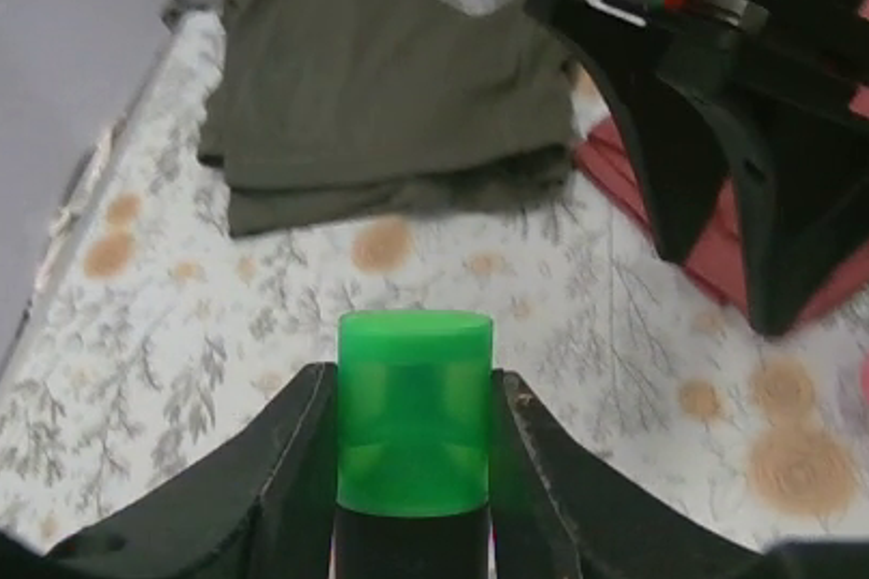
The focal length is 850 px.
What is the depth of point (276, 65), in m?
0.585
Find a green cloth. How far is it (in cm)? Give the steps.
Pixel: (366, 97)
Edges: (208, 103), (566, 68)
Apparent size = √((566 - 208)² + (103 - 68)²) = 360 px
True size ≈ 24.7 cm
Depth = focal length × true size / apparent size = 850 × 24.7 / 360 = 58.3 cm
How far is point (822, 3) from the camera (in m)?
0.219
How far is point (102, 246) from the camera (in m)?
0.592
